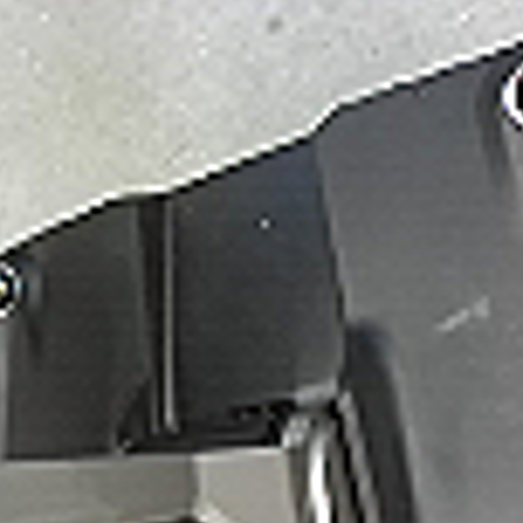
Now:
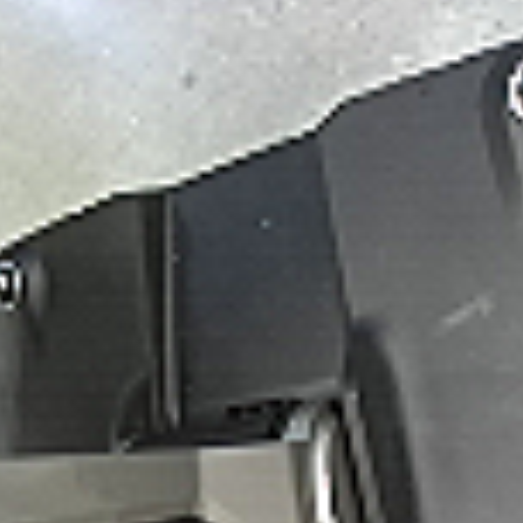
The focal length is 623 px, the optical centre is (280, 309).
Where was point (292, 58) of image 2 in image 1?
[387, 33]
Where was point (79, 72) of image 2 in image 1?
out of view
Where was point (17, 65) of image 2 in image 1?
out of view
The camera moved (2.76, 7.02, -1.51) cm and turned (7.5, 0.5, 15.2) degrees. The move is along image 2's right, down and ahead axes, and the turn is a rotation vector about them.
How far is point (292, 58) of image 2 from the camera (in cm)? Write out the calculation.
Match in image 1: (387, 33)
Lens distortion: small
With the camera's turn undone = (387, 33) rotated by (-7.5, -0.5, -15.2) degrees = (315, 109)
Shift in y = 109 − 58 = 51 px
Pixels from centre = 109 − 309 = -200 px
Depth = (focal length × move down − pixels from centre × move ahead) / shift = (623 × 7.02 − (-200) × (-1.51)) / 51 = (4373.46 − 302) / 51 = 4071.46 / 51 = 79.8 cm
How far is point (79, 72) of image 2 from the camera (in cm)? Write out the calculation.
Match in image 1: out of view, so can't triangulate
Depth by eye ≈ 97.3 cm
